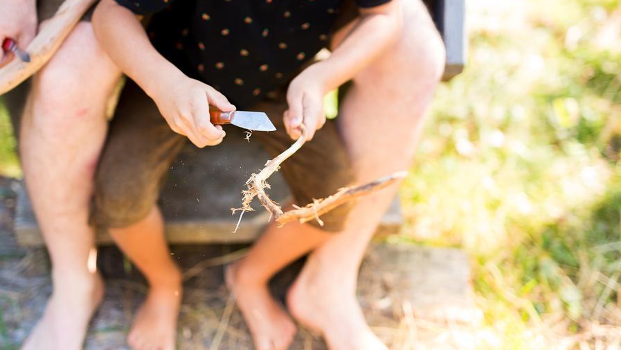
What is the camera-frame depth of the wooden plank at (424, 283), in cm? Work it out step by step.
Opposite edges: (359, 277), (472, 289)
Actual span across the view ≈ 25.9 cm
Apparent span = sqrt((472 - 359)^2 + (289 - 277)^2) = 114 px
Focal length ≈ 670 px
Distance = focal length * actual span / apparent span = 670 * 25.9 / 114 = 152.2 cm
